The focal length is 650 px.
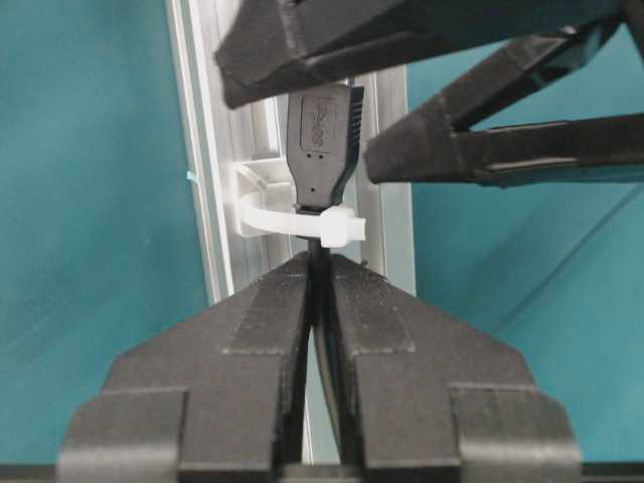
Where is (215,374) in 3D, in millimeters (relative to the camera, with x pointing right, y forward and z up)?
(-12, 80, -15)

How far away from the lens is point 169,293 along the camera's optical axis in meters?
0.199

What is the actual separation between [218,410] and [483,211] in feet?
0.590

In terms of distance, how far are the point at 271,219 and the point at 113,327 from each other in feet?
0.223

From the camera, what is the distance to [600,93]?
9.54 inches

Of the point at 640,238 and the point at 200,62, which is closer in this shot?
the point at 200,62

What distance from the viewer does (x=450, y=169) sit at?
151 mm

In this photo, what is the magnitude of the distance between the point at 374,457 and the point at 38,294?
14.4cm

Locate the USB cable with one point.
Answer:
[318, 264]

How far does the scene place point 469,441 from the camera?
0.070m

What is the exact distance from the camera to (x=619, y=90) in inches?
9.66

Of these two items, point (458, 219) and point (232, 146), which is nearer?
point (232, 146)

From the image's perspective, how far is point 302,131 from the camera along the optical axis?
150mm

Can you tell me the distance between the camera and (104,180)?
18.4 cm

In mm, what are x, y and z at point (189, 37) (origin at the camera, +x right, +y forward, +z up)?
(-33, 167, 54)

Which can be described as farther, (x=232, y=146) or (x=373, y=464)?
(x=232, y=146)

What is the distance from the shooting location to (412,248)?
0.200 m

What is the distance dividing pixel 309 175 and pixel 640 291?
7.54 inches
